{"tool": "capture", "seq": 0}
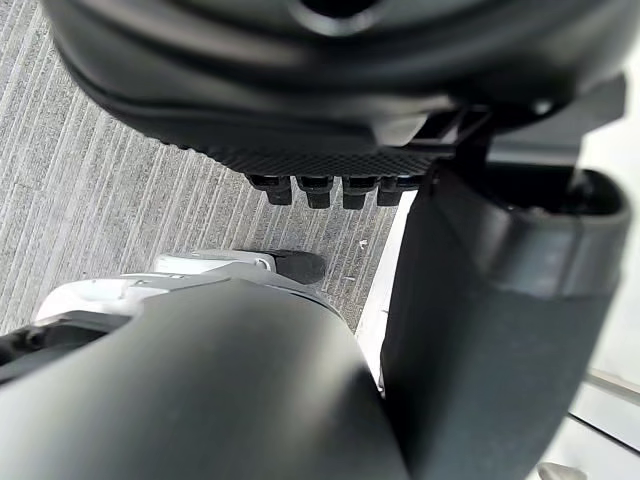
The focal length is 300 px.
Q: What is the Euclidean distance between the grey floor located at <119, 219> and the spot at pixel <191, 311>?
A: 24.4 inches
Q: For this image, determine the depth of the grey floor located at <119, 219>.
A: 22.2 inches
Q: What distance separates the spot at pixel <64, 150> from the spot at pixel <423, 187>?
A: 28.9 inches
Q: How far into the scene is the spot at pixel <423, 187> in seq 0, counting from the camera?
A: 2.3 inches
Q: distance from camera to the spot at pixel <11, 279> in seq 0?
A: 21.3 inches
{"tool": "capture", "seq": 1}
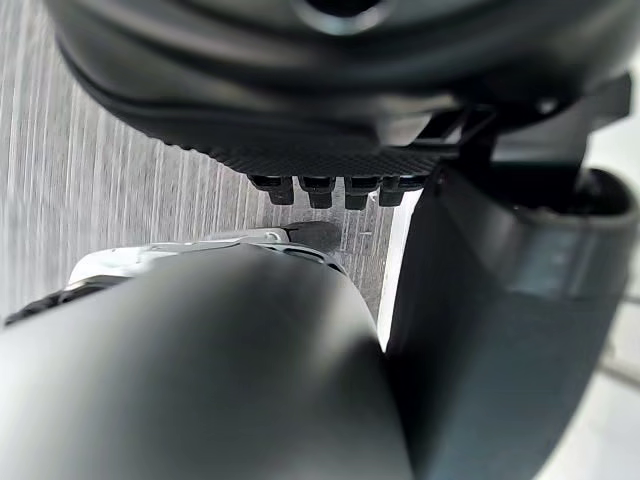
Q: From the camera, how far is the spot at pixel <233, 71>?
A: 2.0 inches
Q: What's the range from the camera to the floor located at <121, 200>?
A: 23.3 inches
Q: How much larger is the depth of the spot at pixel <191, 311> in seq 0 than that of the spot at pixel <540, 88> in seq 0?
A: 1.3 inches
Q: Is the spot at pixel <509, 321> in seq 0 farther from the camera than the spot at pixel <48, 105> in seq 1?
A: no
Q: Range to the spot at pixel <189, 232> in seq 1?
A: 23.8 inches
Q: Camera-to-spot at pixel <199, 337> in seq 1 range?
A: 2.7 inches
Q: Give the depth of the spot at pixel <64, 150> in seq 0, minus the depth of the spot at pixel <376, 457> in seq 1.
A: 18.9 inches
